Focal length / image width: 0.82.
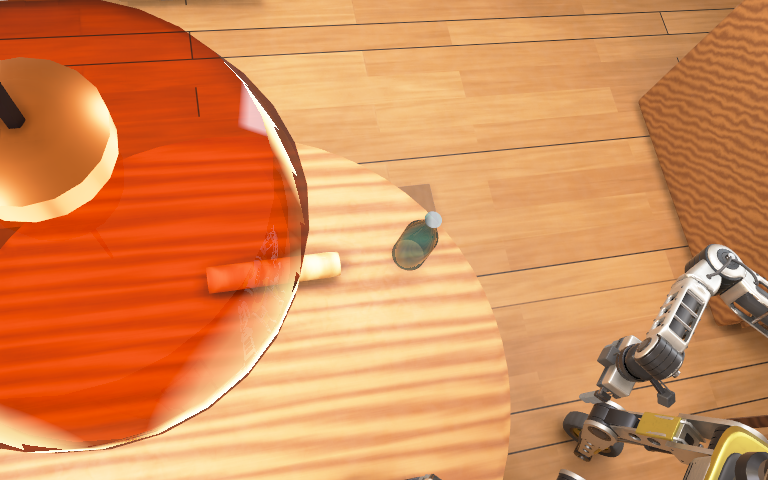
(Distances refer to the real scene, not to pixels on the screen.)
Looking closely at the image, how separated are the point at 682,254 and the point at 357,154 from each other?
141.3cm

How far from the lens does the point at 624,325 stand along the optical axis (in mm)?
2473

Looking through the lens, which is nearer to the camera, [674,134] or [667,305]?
[667,305]

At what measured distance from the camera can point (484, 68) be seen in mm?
2755

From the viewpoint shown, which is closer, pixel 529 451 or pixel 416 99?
pixel 529 451

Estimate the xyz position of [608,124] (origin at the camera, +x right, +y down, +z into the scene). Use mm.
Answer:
(989, -509, 2779)

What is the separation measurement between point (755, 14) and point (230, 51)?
76.33 inches

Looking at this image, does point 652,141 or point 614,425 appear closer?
point 614,425

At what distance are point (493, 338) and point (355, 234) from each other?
0.421 meters

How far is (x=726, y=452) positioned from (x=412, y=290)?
792 mm

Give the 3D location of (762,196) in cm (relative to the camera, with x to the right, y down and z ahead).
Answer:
(134.4, -15.4, 223.9)

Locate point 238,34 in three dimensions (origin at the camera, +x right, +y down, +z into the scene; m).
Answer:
(-0.596, -0.842, 2.583)

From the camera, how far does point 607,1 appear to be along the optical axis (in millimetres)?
3018

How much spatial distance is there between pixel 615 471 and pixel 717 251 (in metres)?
1.327

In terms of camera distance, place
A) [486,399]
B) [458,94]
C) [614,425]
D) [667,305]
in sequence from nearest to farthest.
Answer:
1. [667,305]
2. [486,399]
3. [614,425]
4. [458,94]

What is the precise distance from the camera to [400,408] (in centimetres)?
143.6

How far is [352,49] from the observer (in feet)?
8.731

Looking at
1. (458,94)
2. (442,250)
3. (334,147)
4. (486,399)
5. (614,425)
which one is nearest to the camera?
(486,399)

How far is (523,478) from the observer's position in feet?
7.241

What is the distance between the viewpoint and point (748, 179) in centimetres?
228.9

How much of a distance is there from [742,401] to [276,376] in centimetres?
197.3

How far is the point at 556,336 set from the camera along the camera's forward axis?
2405 mm

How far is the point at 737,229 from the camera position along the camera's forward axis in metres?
2.367
